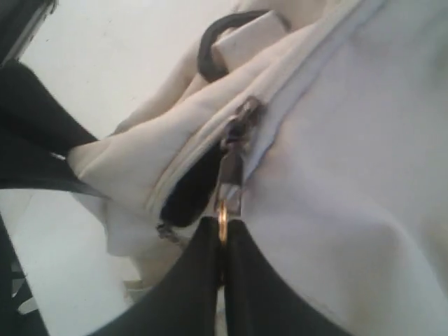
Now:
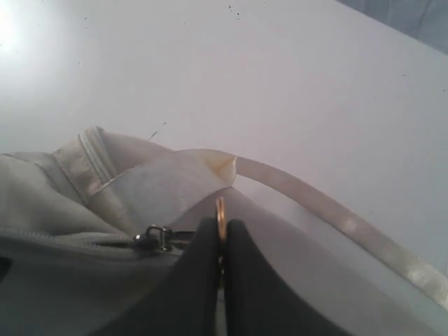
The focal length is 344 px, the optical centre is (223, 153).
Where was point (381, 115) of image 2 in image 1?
out of view
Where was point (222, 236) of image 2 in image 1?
on the gripper
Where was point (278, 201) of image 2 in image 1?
out of view
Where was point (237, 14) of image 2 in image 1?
out of view
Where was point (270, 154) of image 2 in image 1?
out of view
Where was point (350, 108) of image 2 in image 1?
out of view
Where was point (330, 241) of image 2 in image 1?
out of view
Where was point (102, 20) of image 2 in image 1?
out of view
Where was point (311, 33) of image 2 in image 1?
out of view
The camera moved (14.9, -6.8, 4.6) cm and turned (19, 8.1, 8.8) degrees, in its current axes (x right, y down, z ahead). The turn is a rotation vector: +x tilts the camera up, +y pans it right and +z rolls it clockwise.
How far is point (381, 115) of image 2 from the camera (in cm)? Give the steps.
In image 1: out of view, so can't triangulate
Estimated depth ≈ 32.0 cm
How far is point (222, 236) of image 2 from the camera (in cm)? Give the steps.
In image 1: it moves with the camera, so can't triangulate
Estimated depth ≈ 10.1 cm
